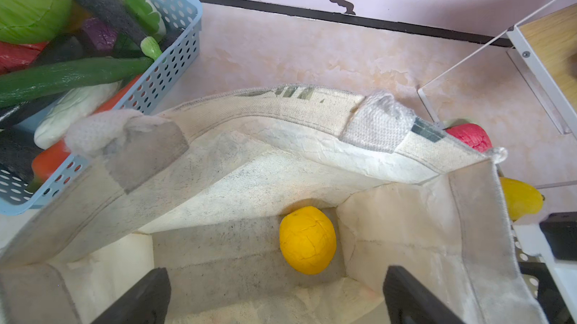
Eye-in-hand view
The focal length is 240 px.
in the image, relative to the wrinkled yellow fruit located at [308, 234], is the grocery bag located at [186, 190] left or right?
left
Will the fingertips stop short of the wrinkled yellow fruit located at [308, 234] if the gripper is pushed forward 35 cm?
No.
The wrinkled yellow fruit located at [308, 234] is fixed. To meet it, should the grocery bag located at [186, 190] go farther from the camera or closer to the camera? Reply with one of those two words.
farther
